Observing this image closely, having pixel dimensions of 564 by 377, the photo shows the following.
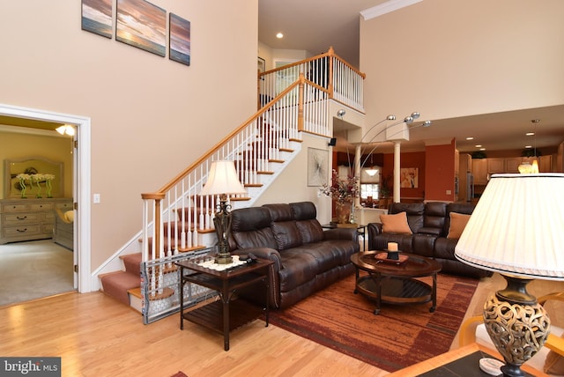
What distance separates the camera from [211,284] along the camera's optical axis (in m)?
2.54

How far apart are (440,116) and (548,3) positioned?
234cm

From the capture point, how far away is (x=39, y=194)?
23.6 feet

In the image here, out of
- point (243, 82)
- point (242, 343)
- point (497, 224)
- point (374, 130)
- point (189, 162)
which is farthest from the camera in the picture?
point (374, 130)

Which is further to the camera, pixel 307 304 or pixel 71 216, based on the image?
pixel 71 216

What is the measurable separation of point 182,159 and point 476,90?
560 centimetres

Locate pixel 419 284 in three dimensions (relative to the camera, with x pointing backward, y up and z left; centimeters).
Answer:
(-353, -116, -166)

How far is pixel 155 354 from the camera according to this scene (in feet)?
7.62

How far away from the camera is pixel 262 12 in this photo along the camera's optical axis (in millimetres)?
7207

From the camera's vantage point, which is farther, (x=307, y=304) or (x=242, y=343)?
(x=307, y=304)

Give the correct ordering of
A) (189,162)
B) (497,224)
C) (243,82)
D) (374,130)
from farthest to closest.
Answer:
1. (374,130)
2. (243,82)
3. (189,162)
4. (497,224)

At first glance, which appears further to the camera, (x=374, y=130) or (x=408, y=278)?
(x=374, y=130)

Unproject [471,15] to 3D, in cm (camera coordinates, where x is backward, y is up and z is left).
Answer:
(-565, 335, -367)

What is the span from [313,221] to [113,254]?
2.92m

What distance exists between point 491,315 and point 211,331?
92.3 inches

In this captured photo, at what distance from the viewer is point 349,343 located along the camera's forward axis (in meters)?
2.47

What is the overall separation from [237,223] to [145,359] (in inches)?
65.9

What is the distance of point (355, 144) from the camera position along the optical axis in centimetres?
745

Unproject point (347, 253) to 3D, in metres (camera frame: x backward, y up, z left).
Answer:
(-4.16, -0.92, -0.93)

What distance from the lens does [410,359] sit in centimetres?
225

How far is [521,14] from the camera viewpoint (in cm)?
517

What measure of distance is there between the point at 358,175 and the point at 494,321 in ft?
18.6

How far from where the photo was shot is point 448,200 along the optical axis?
791cm
